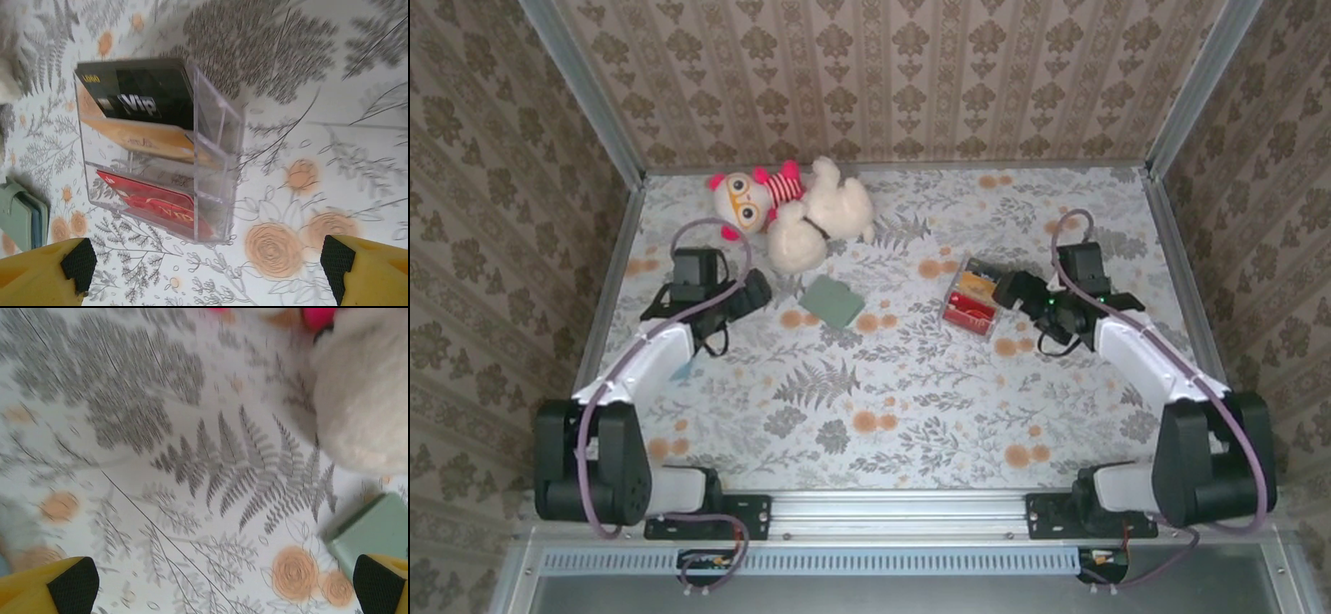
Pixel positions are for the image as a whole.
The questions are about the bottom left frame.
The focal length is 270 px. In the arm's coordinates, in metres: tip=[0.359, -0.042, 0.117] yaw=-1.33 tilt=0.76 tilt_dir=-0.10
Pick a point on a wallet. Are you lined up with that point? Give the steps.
Wallet: pixel (384, 535)
Going straight down, the gripper lands at: (182, 554)
Gap right in the image ≈ 0.156 m
Gap up in the image ≈ 0.010 m
Image right, in the arm's axes = (cos(yaw), sin(yaw)) = (cos(-1.33), sin(-1.33)) = (0.238, -0.971)
Image up, in the arm's axes = (-sin(yaw), cos(yaw)) = (0.971, 0.238)
Move = gap right * image right + gap up * image up = 0.156 * (0.238, -0.971) + 0.010 * (0.971, 0.238) = (0.047, -0.149) m
New position = tip + move = (0.359, -0.042) + (0.047, -0.149) = (0.406, -0.191) m
Distance to move = sqrt(0.047^2 + (-0.149)^2) = 0.156 m
Lined up (within 0.02 m)? 0.156 >= 0.02, so no
